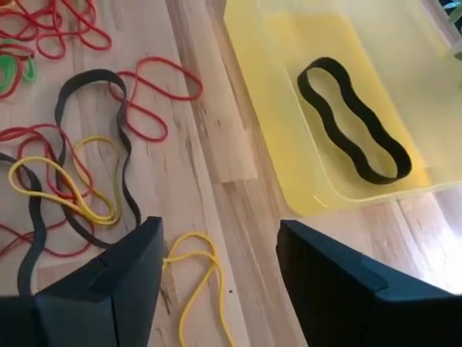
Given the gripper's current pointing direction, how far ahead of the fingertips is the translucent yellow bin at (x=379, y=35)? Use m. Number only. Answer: 0.29
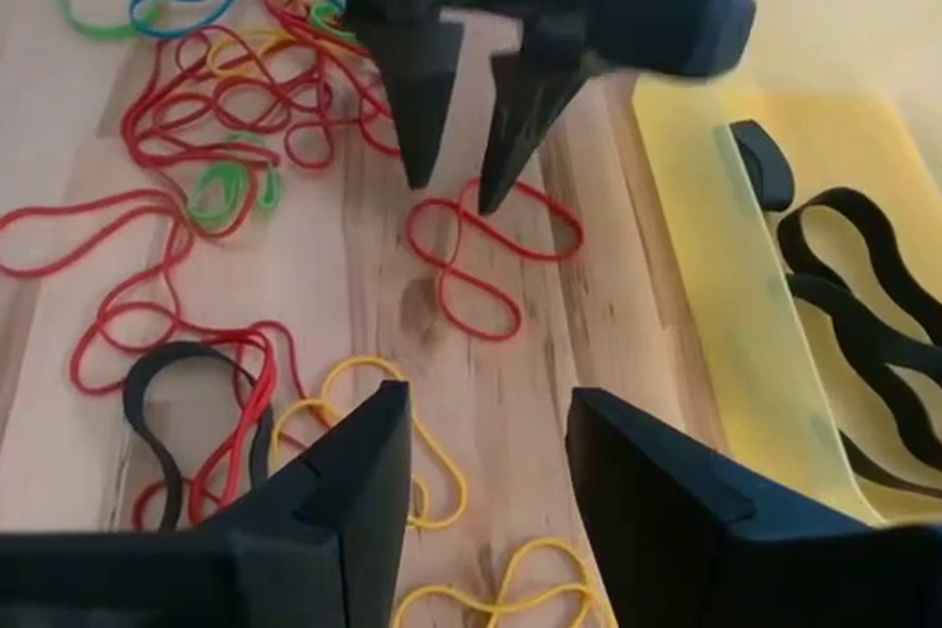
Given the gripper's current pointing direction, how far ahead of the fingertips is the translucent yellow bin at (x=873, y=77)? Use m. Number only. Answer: 0.27
